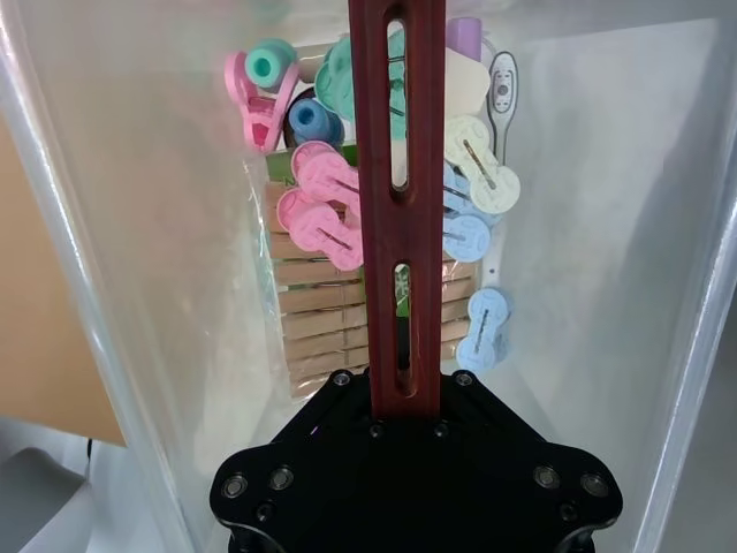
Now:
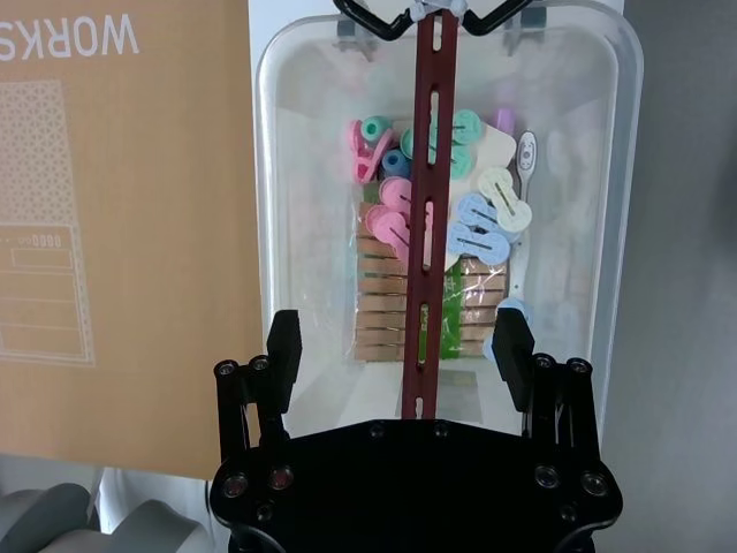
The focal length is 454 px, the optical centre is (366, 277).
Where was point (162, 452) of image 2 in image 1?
[61, 404]
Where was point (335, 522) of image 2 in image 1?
on the gripper
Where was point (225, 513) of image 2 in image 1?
on the gripper
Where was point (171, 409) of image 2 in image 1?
[82, 361]
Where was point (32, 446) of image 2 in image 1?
out of view
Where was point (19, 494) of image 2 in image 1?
out of view
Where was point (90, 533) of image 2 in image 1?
out of view
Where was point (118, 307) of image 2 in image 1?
[35, 231]
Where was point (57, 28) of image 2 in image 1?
out of view
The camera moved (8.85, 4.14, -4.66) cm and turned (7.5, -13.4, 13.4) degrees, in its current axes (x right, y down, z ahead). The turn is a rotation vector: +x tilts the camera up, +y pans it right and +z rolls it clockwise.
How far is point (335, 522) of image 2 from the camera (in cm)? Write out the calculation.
In image 1: it moves with the camera, so can't triangulate
Estimated depth ~ 10.0 cm
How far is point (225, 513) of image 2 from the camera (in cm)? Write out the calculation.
In image 1: it moves with the camera, so can't triangulate
Estimated depth ~ 10.2 cm
